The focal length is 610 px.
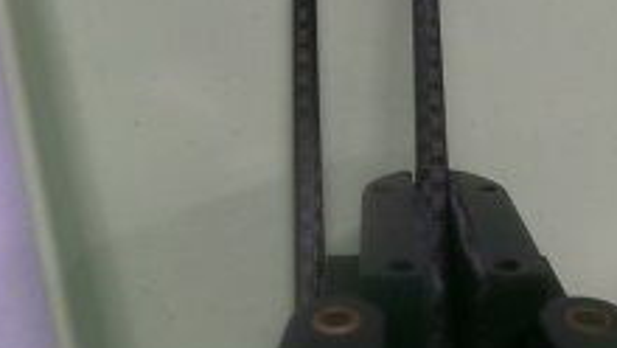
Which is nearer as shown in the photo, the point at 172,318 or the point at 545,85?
the point at 172,318

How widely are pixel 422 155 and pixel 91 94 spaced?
0.06 meters

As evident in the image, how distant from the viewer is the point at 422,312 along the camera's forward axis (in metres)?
0.07

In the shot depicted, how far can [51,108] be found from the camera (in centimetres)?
11.1

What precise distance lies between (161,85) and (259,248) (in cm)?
3.7

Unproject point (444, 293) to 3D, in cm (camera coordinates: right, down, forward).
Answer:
(2.0, 1.7, 8.7)

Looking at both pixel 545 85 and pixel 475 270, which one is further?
pixel 545 85

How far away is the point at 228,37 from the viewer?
0.12 meters

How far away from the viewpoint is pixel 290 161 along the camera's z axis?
11.7cm

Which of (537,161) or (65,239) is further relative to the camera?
(537,161)

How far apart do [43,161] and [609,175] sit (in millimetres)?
112

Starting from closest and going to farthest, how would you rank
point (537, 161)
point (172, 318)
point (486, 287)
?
point (486, 287)
point (172, 318)
point (537, 161)

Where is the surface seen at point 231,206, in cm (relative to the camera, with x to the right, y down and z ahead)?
(-1.4, 0.6, 11.3)

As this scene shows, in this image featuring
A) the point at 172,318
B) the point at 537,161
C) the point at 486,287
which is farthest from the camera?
the point at 537,161

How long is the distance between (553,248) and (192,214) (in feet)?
0.23

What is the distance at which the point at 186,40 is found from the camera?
4.88 inches

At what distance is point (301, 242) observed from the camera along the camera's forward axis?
0.362 feet

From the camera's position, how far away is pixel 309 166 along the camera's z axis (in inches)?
4.56

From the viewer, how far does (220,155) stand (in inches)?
4.56

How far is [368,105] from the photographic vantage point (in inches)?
4.89

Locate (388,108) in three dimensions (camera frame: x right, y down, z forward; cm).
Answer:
(1.7, -1.4, 12.5)
